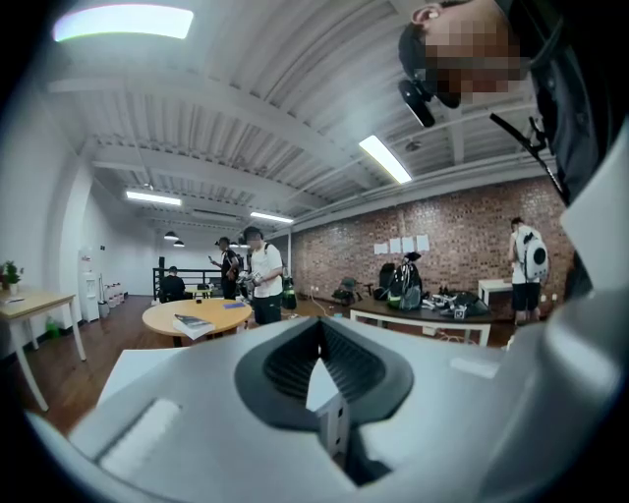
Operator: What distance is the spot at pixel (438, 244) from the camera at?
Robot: 216.4 cm
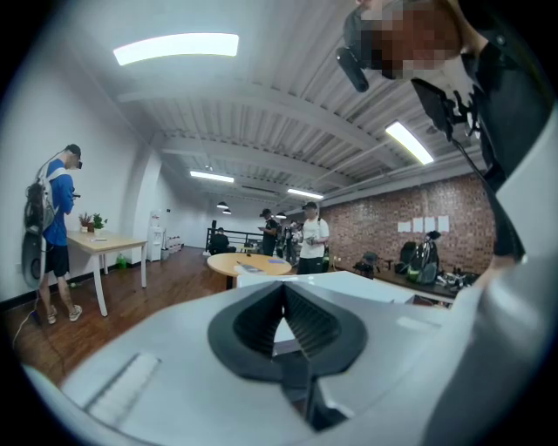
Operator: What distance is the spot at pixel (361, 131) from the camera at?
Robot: 172.0 cm
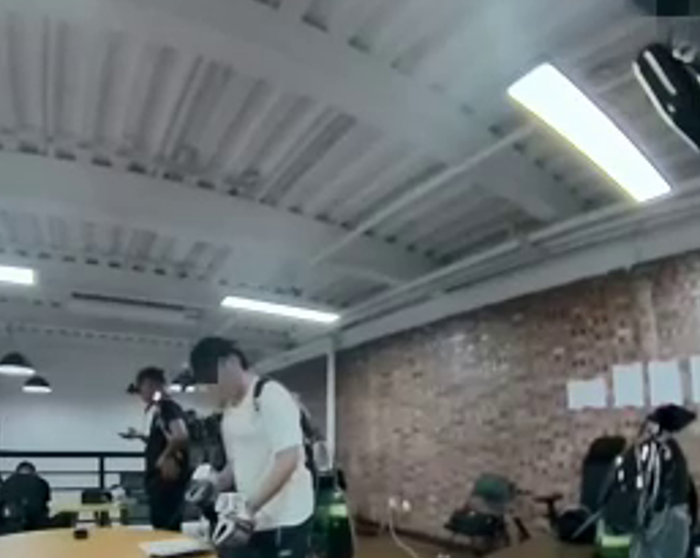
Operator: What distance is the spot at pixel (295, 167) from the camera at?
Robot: 283.7 cm
